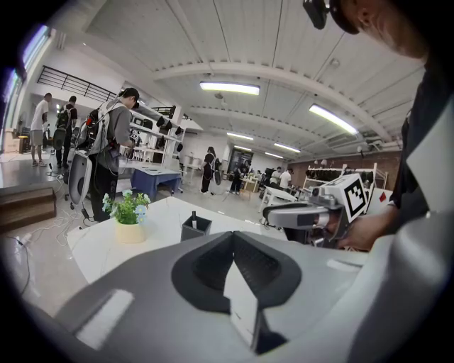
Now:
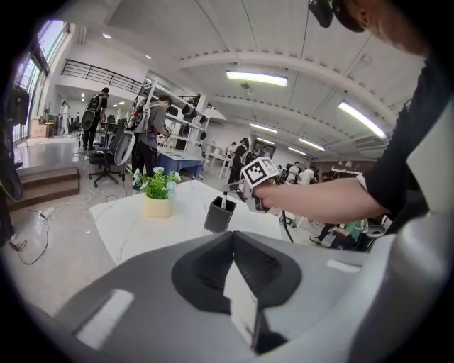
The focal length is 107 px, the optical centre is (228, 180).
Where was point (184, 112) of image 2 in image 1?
[159, 124]
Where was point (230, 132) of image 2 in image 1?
[208, 142]
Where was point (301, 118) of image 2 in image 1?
[275, 124]
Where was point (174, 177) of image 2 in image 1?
[144, 200]
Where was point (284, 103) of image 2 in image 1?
[258, 111]
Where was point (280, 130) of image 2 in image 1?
[256, 136]
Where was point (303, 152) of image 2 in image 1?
[279, 156]
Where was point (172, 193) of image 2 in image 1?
[142, 217]
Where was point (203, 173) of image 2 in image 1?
[183, 185]
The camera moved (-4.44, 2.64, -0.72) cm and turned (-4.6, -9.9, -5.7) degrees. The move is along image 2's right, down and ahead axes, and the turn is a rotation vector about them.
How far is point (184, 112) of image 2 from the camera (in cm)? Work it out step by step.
In image 1: (159, 124)
Lens distortion: too large to triangulate
Depth ~ 215.2 cm
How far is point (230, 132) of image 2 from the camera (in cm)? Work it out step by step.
In image 1: (208, 142)
Lens distortion: small
Without the rotation = (208, 142) rotated by (4.6, 9.9, 5.7) degrees = (231, 132)
Shift in x = 231 - 230 = 1 px, too small to triangulate
Depth ~ 476.1 cm
